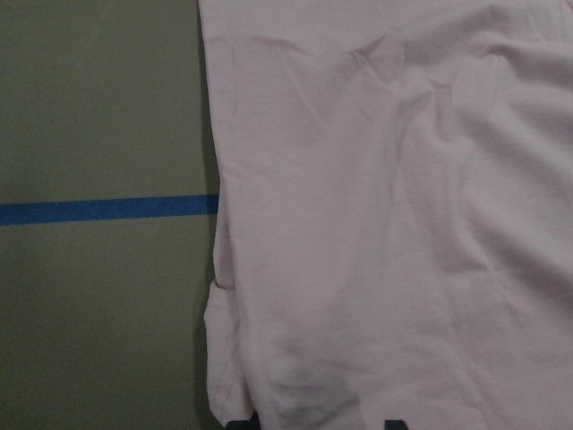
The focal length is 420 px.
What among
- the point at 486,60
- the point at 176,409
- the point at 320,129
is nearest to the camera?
the point at 176,409

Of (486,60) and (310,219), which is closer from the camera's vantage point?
(310,219)

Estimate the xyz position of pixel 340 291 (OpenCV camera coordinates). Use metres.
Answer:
(0.023, 0.032, 0.181)

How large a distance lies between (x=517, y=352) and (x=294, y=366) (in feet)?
0.347

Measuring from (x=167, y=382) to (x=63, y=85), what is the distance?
0.500ft

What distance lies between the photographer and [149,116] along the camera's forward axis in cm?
20.8

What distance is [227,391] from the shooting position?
16.5 centimetres

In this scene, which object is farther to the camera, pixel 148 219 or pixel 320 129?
pixel 320 129

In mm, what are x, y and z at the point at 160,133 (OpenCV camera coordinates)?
(-62, -42, 206)

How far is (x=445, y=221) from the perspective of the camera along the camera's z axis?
205mm

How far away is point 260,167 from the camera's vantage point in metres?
0.204

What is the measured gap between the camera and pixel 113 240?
186mm

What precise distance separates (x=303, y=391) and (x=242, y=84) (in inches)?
5.98

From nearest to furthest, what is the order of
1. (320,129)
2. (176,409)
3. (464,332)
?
1. (176,409)
2. (464,332)
3. (320,129)

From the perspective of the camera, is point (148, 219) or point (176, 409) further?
point (148, 219)

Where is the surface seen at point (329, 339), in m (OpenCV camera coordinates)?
(0.017, 0.050, 0.171)

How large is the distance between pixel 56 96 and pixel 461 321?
22.2cm

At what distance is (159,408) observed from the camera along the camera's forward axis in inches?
6.55

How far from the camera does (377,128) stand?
0.717 ft

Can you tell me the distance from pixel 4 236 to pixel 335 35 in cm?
19.6

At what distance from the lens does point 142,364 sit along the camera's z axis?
17.1 centimetres

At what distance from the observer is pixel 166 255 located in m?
0.186

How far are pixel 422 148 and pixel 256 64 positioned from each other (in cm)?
9.9
